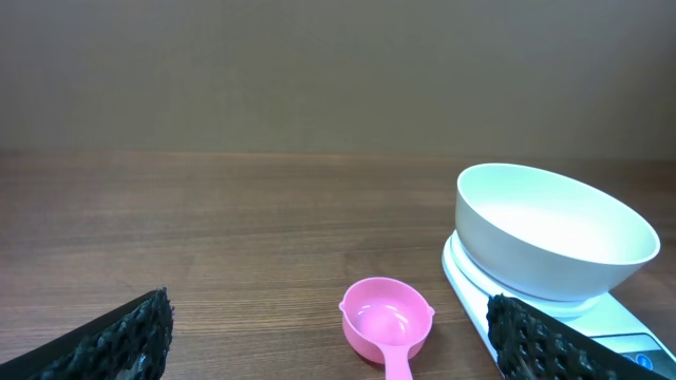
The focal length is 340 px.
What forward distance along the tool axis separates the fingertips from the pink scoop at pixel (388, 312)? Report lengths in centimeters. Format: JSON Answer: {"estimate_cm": 15.7}
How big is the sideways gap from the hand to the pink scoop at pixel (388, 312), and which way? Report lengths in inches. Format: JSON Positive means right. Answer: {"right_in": 1.8}
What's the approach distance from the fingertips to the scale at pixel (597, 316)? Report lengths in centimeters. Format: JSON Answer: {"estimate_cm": 15.7}
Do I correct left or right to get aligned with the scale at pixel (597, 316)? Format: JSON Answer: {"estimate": "right"}
